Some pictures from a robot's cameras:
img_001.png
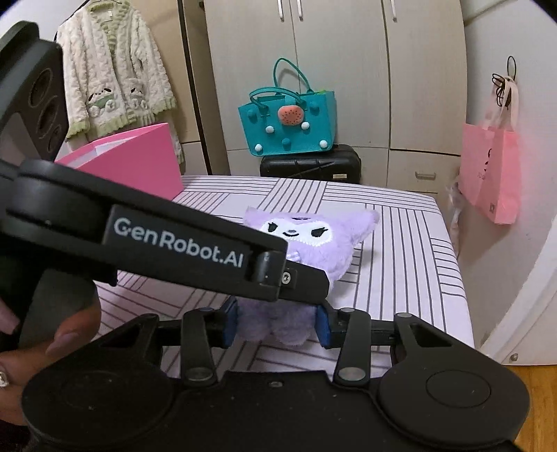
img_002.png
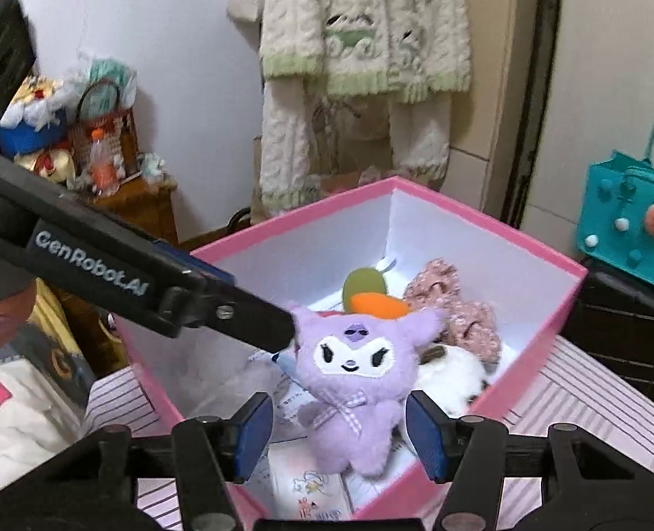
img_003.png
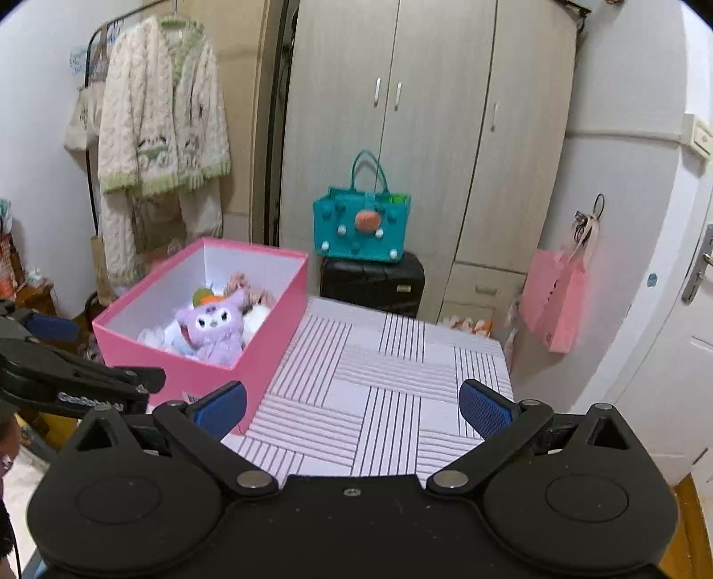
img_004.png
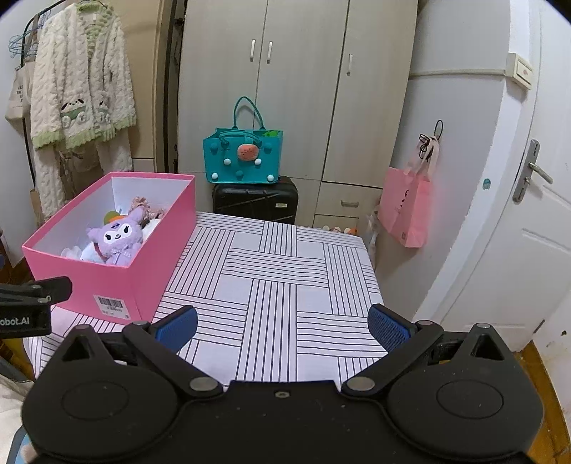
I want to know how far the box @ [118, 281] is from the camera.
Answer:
25 cm
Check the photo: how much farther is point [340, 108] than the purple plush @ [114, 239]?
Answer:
71 cm
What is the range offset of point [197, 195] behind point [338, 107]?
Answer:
18 cm
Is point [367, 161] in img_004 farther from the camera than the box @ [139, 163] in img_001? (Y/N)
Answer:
Y
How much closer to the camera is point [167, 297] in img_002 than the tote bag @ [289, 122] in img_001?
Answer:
63 cm
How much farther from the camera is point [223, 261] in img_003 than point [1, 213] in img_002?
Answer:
46 cm
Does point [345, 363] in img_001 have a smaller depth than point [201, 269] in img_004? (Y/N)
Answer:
Y
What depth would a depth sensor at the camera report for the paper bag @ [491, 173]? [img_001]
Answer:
51 cm
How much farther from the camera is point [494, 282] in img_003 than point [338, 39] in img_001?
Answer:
57 cm
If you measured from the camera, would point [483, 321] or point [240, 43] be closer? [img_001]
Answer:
Point [483, 321]
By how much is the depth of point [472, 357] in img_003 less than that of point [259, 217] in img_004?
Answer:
56 cm
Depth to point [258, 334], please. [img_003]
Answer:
34 cm
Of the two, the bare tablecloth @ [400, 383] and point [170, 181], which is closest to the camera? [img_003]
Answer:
The bare tablecloth @ [400, 383]
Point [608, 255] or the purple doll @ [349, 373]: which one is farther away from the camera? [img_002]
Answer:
Point [608, 255]
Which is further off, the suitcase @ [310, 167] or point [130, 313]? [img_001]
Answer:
The suitcase @ [310, 167]
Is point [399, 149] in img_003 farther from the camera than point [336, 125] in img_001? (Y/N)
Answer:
Y
